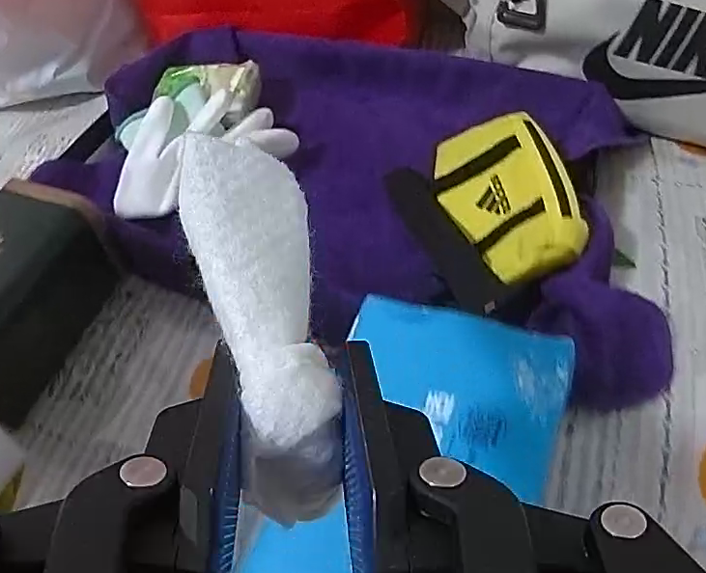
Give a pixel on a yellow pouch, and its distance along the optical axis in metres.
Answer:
(513, 198), 0.296 metres

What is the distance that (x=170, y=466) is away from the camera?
80 mm

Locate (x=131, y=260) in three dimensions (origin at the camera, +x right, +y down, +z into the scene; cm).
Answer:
(-12.5, -1.3, 32.2)

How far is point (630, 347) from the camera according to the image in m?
0.249

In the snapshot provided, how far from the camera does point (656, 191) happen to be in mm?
333

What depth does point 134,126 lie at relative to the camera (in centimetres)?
37.2

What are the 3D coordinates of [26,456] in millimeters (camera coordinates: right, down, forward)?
(-166, 95, 268)

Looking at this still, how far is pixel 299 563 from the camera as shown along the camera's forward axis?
0.178 meters

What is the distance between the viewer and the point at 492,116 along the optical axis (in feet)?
1.224

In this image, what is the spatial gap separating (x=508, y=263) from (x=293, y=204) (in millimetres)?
167

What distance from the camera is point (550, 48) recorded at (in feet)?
1.139

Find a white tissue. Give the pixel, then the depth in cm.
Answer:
(257, 265), 12.1 cm

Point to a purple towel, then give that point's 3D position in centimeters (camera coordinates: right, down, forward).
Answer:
[378, 130], at (1.8, -10.4, 38.8)

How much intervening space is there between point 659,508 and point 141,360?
0.264m

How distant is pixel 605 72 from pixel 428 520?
13.42 inches

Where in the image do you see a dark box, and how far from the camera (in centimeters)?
(11, 294), 25.8 centimeters

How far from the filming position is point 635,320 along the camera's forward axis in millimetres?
252

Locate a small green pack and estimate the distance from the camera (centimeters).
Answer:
(209, 87), 38.6 centimeters

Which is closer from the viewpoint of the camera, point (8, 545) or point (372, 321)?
point (8, 545)

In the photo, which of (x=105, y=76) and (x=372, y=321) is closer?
(x=372, y=321)

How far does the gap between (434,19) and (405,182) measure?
0.210 meters

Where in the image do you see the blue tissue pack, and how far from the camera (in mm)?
[493,379], 209 mm

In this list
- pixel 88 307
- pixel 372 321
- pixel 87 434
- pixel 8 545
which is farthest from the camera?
pixel 88 307
